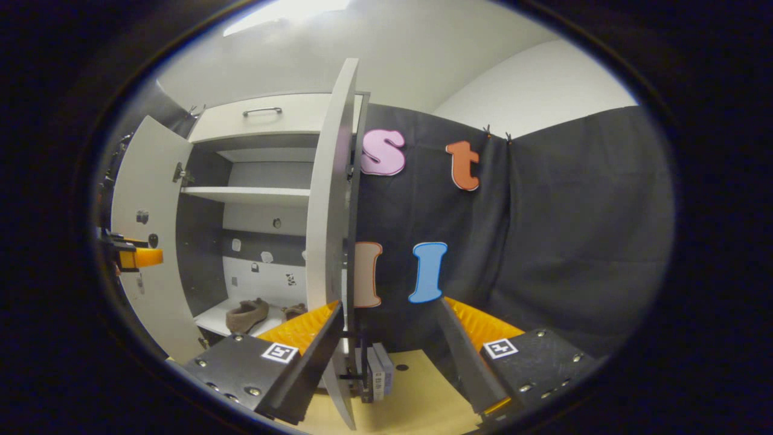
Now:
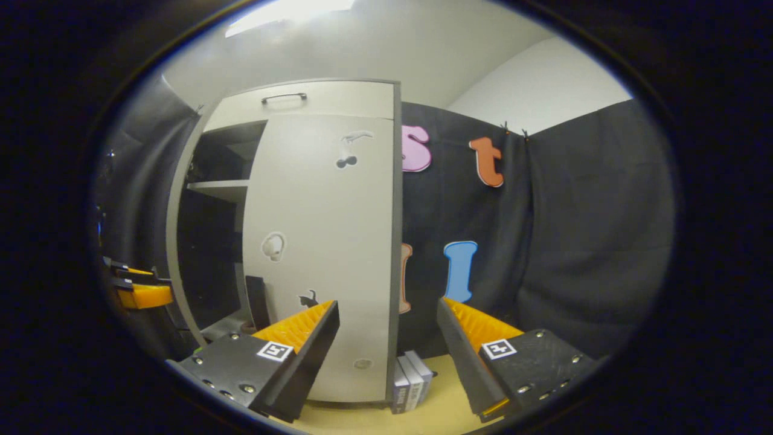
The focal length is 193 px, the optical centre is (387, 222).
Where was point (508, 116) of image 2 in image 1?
[492, 120]
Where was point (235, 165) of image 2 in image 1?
[223, 172]
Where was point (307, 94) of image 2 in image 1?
[282, 108]
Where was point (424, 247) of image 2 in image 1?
[393, 246]
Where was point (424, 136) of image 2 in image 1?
[400, 141]
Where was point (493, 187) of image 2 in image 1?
[467, 191]
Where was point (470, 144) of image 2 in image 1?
[446, 148]
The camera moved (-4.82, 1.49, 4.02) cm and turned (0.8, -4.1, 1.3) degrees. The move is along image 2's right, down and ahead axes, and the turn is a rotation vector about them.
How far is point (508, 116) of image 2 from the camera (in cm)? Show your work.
Same point in image 1: (492, 120)
Lens distortion: too large to triangulate
Depth by eye ≈ 95.6 cm
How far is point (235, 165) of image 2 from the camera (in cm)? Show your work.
Same point in image 1: (223, 172)
Lens distortion: too large to triangulate
Depth by eye ≈ 48.1 cm
